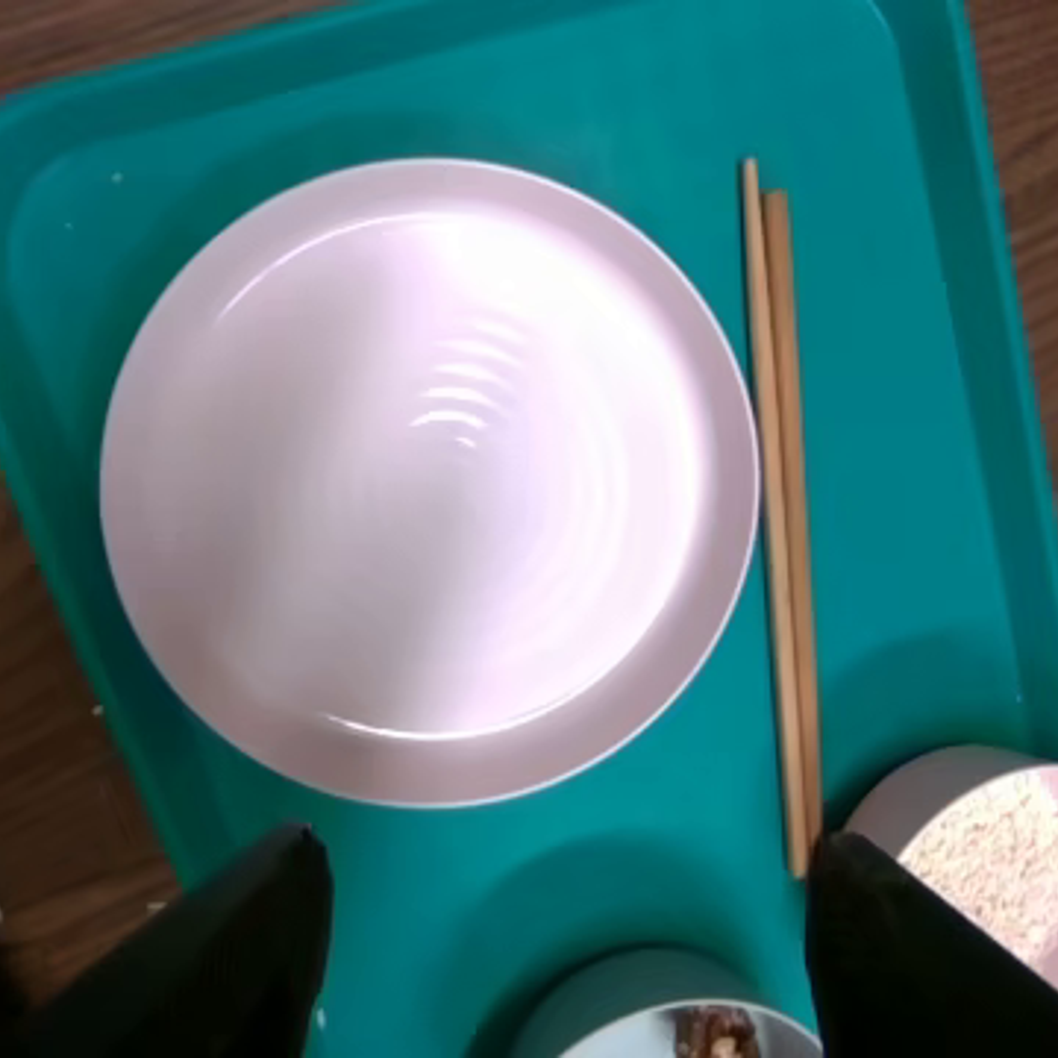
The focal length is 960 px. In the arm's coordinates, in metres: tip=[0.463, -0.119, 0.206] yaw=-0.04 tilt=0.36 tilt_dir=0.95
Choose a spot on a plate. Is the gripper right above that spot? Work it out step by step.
Plate: pixel (430, 459)
Where the gripper would land: (434, 540)
Error right in the image ~ -0.001 m
Error up in the image ~ 0.024 m
Image right, in the arm's axes = (cos(yaw), sin(yaw)) = (cos(-0.04), sin(-0.04)) = (0.999, -0.040)
Image up, in the arm's axes = (-sin(yaw), cos(yaw)) = (0.040, 0.999)
Move = error right * image right + error up * image up = -0.001 * (0.999, -0.040) + 0.024 * (0.040, 0.999) = (0.000, 0.024) m
Goal = tip + move = (0.463, -0.119) + (0.000, 0.024) = (0.463, -0.095) m
Distance to move = sqrt(0.000**2 + 0.024**2) = 0.024 m
Lined up (within 0.02 m)? 0.024 >= 0.02, so no
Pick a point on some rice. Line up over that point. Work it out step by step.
Rice: pixel (991, 853)
Where the gripper would land: (434, 540)
Error right in the image ~ 0.196 m
Error up in the image ~ -0.118 m
Image right, in the arm's axes = (cos(yaw), sin(yaw)) = (cos(-0.04), sin(-0.04)) = (0.999, -0.040)
Image up, in the arm's axes = (-sin(yaw), cos(yaw)) = (0.040, 0.999)
Move = error right * image right + error up * image up = 0.196 * (0.999, -0.040) + (-0.118) * (0.040, 0.999) = (0.191, -0.126) m
Goal = tip + move = (0.463, -0.119) + (0.191, -0.126) = (0.654, -0.245) m
Distance to move = sqrt(0.191**2 + (-0.126)**2) = 0.229 m
Lined up already (within 0.02 m)? 0.229 >= 0.02, so no
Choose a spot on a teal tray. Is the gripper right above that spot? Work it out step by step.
Teal tray: pixel (612, 92)
Where the gripper would land: (434, 540)
Error right in the image ~ 0.054 m
Error up in the image ~ 0.132 m
Image right, in the arm's axes = (cos(yaw), sin(yaw)) = (cos(-0.04), sin(-0.04)) = (0.999, -0.040)
Image up, in the arm's axes = (-sin(yaw), cos(yaw)) = (0.040, 0.999)
Move = error right * image right + error up * image up = 0.054 * (0.999, -0.040) + 0.132 * (0.040, 0.999) = (0.059, 0.130) m
Goal = tip + move = (0.463, -0.119) + (0.059, 0.130) = (0.522, 0.011) m
Distance to move = sqrt(0.059**2 + 0.130**2) = 0.143 m
Lined up (within 0.02 m)? 0.143 >= 0.02, so no
